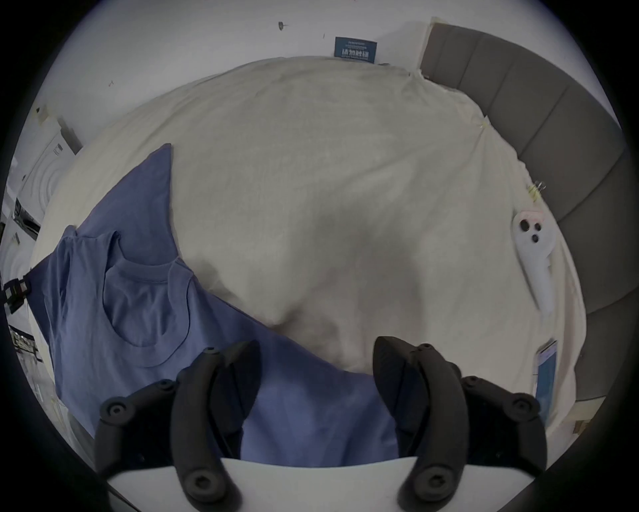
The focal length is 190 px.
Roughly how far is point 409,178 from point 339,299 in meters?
0.139

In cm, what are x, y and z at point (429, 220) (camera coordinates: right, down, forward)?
(9.9, -3.3, 15.0)

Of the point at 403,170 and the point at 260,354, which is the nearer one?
the point at 260,354

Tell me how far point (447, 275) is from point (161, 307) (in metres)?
0.241

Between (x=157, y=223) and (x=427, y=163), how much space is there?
30.1 cm

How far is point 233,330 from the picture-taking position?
4.73 inches

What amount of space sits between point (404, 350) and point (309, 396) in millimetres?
68

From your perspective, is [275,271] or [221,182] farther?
[221,182]

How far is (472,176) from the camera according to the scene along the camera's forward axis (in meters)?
0.174

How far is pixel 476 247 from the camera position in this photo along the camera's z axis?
0.142 meters

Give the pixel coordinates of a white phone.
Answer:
[531,248]

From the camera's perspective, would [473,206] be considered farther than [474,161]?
No

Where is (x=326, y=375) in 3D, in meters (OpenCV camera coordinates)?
(0.004, 0.077, 0.108)

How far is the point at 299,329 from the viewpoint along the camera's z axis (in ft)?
0.398

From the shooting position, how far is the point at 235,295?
0.423ft

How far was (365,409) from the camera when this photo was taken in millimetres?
99

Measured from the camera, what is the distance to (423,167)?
0.574 feet

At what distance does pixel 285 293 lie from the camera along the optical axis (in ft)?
0.426
